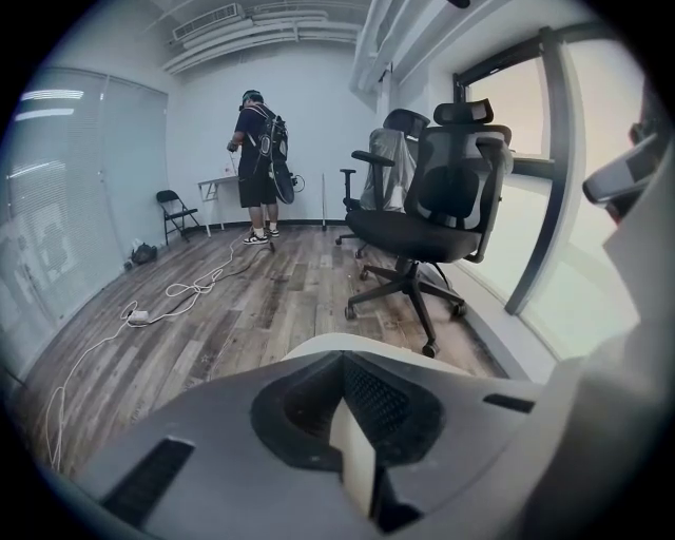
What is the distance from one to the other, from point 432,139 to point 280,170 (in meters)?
1.348

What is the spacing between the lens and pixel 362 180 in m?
2.086

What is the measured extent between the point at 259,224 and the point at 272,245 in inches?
12.23

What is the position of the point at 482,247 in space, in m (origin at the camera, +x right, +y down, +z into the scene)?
(0.512, -0.082, 0.453)

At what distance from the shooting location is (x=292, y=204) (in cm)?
215.9

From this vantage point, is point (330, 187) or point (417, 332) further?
point (330, 187)

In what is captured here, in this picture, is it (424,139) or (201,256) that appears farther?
(201,256)

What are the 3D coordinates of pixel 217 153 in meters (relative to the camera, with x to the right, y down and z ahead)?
(-1.713, -1.652, 1.609)

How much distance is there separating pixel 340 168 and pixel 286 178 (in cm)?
89.7

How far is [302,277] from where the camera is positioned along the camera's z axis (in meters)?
1.068

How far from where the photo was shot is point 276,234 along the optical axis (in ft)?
5.957

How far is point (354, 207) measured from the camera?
51.71 inches

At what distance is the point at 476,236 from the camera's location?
1.563 ft

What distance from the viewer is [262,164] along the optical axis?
122.3 centimetres

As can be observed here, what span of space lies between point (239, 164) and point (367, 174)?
1.219 metres

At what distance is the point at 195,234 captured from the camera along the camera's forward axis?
1.979 m

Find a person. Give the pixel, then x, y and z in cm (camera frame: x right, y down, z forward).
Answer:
(256,169), at (-76.3, -93.7, 123.0)

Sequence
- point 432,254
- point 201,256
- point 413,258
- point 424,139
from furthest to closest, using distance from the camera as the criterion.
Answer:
point 201,256
point 424,139
point 413,258
point 432,254
